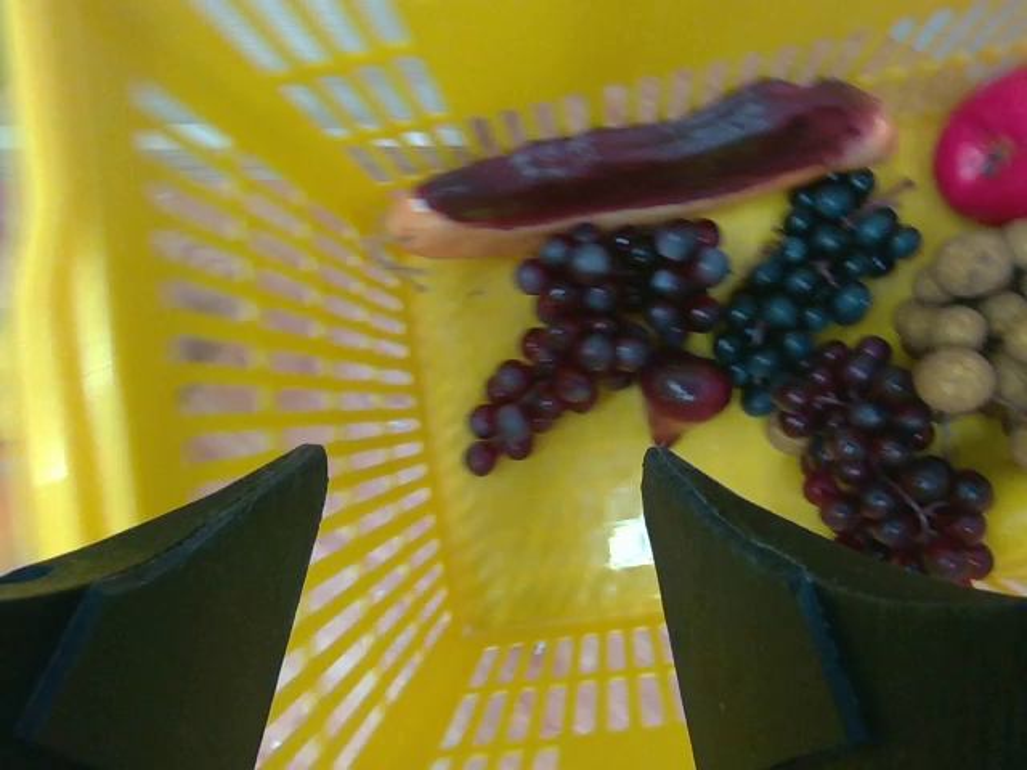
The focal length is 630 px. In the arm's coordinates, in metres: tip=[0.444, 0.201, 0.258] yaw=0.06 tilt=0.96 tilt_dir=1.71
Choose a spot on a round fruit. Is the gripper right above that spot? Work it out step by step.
Round fruit: at (953, 377)
Where the gripper would land: (540, 447)
Offset right in the picture ≈ 0.175 m
Offset up in the picture ≈ 0.030 m
Picture right, in the arm's axes = (cos(yaw), sin(yaw)) = (cos(0.06), sin(0.06)) = (0.998, 0.060)
Picture up, in the arm's axes = (-sin(yaw), cos(yaw)) = (-0.060, 0.998)
Move = offset right × picture right + offset up × picture up = 0.175 × (0.998, 0.060) + 0.030 × (-0.060, 0.998) = (0.173, 0.040) m
Target = tip + move = (0.444, 0.201) + (0.173, 0.040) = (0.617, 0.241) m
Length of the move = √(0.173² + 0.040²) = 0.178 m
Lined up (within 0.02 m)? 0.178 ≥ 0.02, so no
